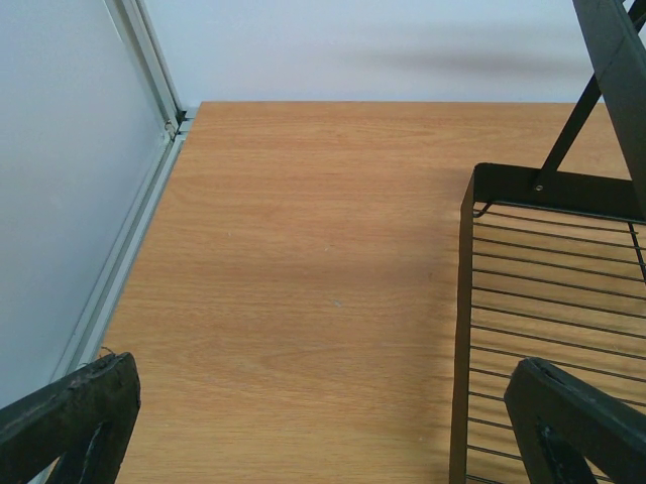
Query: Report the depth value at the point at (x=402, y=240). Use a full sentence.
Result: In this image, the depth of the point at (x=402, y=240) is roughly 39.2 cm.
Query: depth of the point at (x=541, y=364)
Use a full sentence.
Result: Looking through the camera, the point at (x=541, y=364) is about 8.6 cm away.
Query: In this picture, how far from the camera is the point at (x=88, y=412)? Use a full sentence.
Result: In camera coordinates, the point at (x=88, y=412) has a depth of 7.6 cm.
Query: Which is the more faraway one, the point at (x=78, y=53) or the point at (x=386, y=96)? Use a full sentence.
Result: Looking at the point at (x=78, y=53) and the point at (x=386, y=96), the one further back is the point at (x=386, y=96).
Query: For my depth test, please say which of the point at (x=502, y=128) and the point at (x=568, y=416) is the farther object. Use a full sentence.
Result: From the camera's viewpoint, the farther of the point at (x=502, y=128) and the point at (x=568, y=416) is the point at (x=502, y=128).
